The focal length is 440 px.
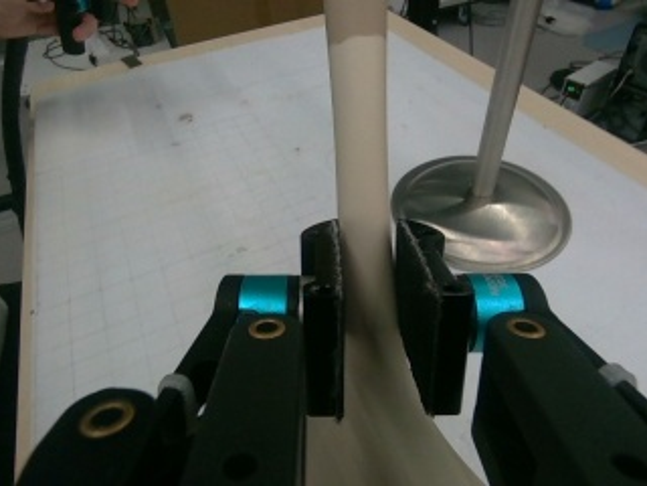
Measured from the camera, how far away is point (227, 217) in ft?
1.272

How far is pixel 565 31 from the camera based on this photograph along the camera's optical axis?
2181 millimetres

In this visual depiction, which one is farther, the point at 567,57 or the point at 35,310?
the point at 567,57

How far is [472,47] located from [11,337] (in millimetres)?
2260

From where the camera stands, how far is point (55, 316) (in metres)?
0.324

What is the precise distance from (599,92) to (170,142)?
1.594 meters

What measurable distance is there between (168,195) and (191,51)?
1.248 feet

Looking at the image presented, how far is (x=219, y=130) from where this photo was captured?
49.3 centimetres

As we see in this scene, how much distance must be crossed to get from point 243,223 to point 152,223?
0.272 ft

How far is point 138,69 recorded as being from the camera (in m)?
0.626

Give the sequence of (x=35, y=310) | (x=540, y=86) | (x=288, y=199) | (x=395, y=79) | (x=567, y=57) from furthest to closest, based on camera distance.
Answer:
(x=567, y=57) → (x=540, y=86) → (x=395, y=79) → (x=288, y=199) → (x=35, y=310)

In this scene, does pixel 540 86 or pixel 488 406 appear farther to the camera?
pixel 540 86

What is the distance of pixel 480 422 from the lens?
7.1 cm

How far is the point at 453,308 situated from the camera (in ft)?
0.244

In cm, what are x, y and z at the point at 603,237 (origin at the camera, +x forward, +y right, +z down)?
(34.4, 22.0, -0.4)

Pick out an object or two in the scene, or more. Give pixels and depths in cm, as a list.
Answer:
- handle (360, 130): 9.7 cm

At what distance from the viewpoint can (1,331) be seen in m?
0.391

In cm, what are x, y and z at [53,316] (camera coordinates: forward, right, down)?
(32.5, -20.1, 5.5)
